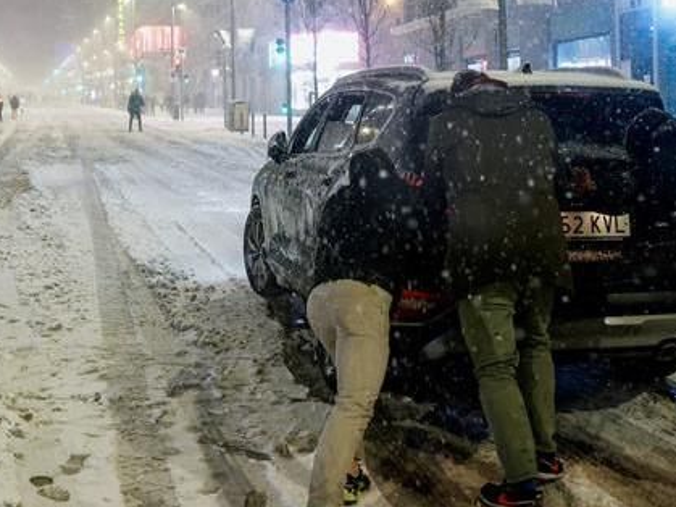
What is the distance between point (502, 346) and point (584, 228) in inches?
42.9

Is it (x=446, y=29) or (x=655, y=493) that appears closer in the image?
(x=655, y=493)

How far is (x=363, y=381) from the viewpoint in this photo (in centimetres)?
357

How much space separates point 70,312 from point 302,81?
53221mm

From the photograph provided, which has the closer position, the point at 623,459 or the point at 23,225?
the point at 623,459

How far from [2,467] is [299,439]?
133 centimetres

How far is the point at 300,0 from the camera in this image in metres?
62.1

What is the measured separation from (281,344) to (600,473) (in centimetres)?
262

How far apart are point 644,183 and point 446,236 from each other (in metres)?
1.41

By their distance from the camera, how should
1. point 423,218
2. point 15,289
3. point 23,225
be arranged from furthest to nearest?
point 23,225 > point 15,289 > point 423,218

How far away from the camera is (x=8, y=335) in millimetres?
6681

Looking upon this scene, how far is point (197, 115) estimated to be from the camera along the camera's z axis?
72158mm

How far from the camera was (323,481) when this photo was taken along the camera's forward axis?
3.49 m

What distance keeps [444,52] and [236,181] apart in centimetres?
2116

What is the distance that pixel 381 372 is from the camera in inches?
143

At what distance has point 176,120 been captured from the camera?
59.2 metres

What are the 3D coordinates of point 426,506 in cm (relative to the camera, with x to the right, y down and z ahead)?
(36, 101, 396)

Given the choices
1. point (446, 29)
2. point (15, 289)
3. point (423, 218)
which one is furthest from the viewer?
point (446, 29)

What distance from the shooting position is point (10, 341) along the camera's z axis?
6513mm

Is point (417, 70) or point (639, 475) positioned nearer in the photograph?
point (639, 475)

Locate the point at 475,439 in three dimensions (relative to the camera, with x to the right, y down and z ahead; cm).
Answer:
(67, 91, 479)

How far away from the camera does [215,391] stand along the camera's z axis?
17.9ft

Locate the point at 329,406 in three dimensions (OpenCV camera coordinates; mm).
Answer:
(-41, 800, 5184)
